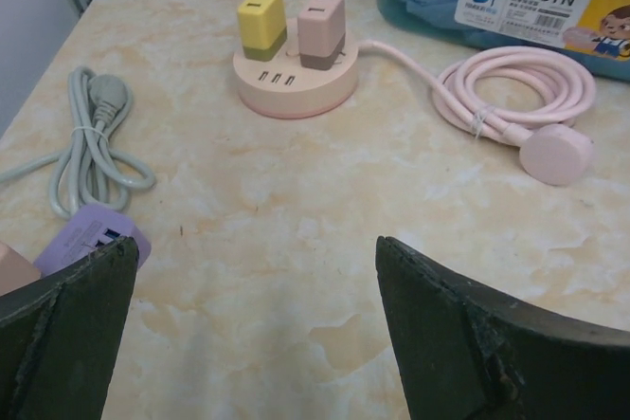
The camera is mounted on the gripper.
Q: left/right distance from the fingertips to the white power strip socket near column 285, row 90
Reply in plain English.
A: 0.024 meters right to line up with the white power strip socket near column 285, row 90.
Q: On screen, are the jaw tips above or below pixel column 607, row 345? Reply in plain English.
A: The jaw tips appear above pixel column 607, row 345 in the 2D image.
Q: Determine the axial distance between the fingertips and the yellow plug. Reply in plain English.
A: It's 0.231 meters.
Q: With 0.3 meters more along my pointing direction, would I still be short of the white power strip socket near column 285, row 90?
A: No.
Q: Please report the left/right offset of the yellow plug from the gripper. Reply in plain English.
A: Roughly 0.004 meters right.
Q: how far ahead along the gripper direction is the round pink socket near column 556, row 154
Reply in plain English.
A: 0.099 meters forward.
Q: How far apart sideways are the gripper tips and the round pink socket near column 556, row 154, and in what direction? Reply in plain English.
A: 0.187 meters right, approximately.
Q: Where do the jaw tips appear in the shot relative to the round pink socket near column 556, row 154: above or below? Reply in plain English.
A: The jaw tips appear below the round pink socket near column 556, row 154 in the shot.
